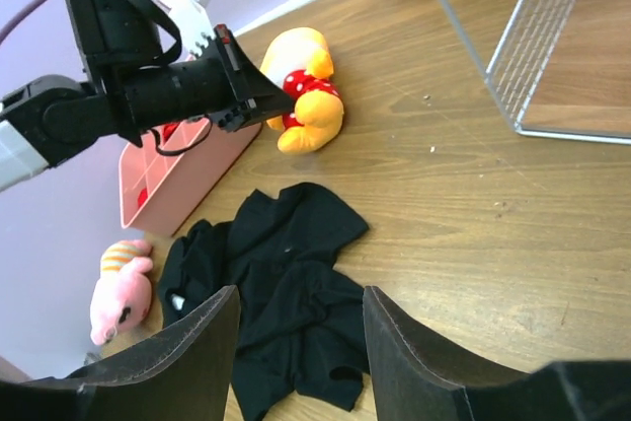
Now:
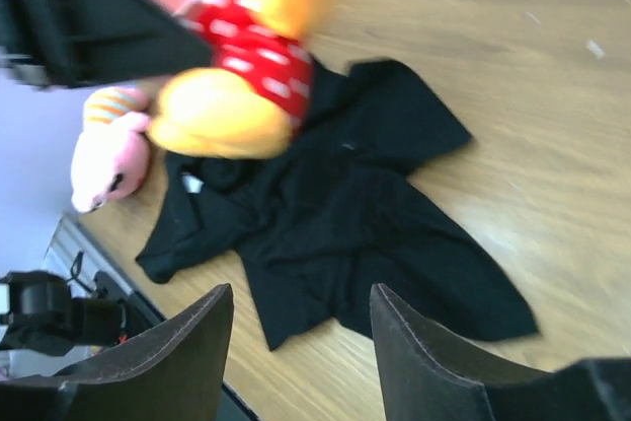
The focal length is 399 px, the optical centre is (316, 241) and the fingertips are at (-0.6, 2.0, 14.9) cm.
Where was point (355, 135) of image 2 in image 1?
[290, 241]
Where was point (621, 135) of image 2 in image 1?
[460, 204]
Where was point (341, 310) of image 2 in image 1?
[297, 382]
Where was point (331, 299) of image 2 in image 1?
[288, 373]
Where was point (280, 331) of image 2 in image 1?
[254, 411]
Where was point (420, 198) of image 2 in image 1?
[340, 277]
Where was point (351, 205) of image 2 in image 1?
[290, 293]
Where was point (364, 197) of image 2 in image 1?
[299, 285]
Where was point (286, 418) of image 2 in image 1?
out of view
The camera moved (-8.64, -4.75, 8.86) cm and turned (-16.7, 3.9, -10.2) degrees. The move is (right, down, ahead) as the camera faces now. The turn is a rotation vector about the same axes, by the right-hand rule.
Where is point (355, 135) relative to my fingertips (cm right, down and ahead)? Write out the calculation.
In image 1: (290, 241)
Lens distortion: small
Corrected for the turn = (290, 241) rotated by (16.7, -3.9, 10.2) degrees = (272, 114)
Disparity in x = 272 - 355 = -83 px
Pixels from centre = 272 - 316 = -44 px
Depth = (focal length × move right - pixels from centre × move ahead) / disparity = (399 × (-8.64) - (-44) × 8.86) / (-83) = (-3447.36 - (-389.84)) / (-83) = -3057.52 / (-83) = 36.8 cm
Right of the camera = (x - centre x) × depth / focal length = (355 - 316) × 36.8 / 399 = 3.6 cm
Down from the camera = (y - centre y) × depth / focal length = (135 - 241) × 36.8 / 399 = -9.8 cm
Offset = (right, down, depth) - fingertips = (3.6, -9.8, 36.8) - (-0.6, 2.0, 14.9) = (4.2, -11.8, 21.9) cm
Is that point where the fingertips would close? no
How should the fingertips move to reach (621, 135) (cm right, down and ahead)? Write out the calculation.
In image 1: (460, 204)
Lens distortion: small
Corrected for the turn = (460, 204) rotated by (16.7, -3.9, 10.2) degrees = (453, 109)
Disparity in x = 453 - 621 = -168 px
Pixels from centre = 453 - 316 = 137 px
Depth = (focal length × move right - pixels from centre × move ahead) / disparity = (399 × (-8.64) - 137 × 8.86) / (-168) = (-3447.36 - 1213.82) / (-168) = -4661.18 / (-168) = 27.7 cm
Right of the camera ≈ 21.5 cm
Down from the camera ≈ -7.5 cm
Offset = (right, down, depth) - fingertips = (21.5, -7.5, 27.7) - (-0.6, 2.0, 14.9) = (22.1, -9.5, 12.8) cm
Is that point where the fingertips would close? no
